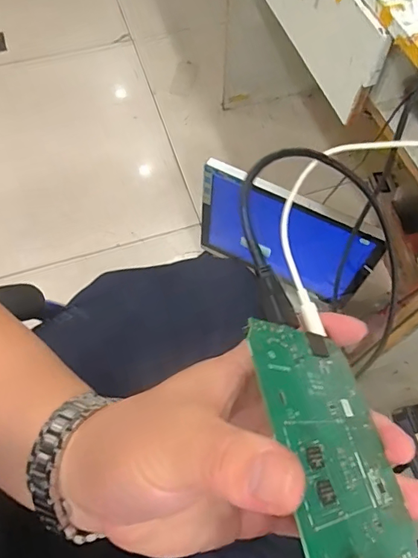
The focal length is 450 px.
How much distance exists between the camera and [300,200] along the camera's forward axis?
2.788ft

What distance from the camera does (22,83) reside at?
5.195 feet

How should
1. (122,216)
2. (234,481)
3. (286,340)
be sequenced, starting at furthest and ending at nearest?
(122,216) > (286,340) > (234,481)

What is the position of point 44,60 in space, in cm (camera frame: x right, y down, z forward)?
(-59.8, -79.8, 157.0)

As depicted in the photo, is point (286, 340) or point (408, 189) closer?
point (286, 340)

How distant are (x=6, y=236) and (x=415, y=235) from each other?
1118mm

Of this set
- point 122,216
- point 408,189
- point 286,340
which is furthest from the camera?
point 122,216

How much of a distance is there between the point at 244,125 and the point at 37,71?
80.9 centimetres

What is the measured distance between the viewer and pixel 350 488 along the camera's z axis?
189 millimetres

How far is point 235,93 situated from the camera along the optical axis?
1.393 meters

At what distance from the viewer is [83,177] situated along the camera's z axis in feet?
4.607

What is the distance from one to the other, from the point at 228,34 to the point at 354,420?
4.239 ft

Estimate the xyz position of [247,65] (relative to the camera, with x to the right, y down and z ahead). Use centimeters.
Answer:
(11.2, -65.2, 131.1)

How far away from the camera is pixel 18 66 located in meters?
1.566

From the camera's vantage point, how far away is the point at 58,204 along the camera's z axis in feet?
4.372

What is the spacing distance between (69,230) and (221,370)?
112.2cm

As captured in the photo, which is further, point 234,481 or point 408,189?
point 408,189

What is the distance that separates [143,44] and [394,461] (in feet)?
5.677

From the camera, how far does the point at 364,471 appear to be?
207mm

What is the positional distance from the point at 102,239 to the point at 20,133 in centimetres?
72.1

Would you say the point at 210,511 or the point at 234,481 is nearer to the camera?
the point at 234,481

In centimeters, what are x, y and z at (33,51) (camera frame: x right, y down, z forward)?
(-63.7, -82.9, 156.9)

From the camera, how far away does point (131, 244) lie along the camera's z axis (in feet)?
4.141
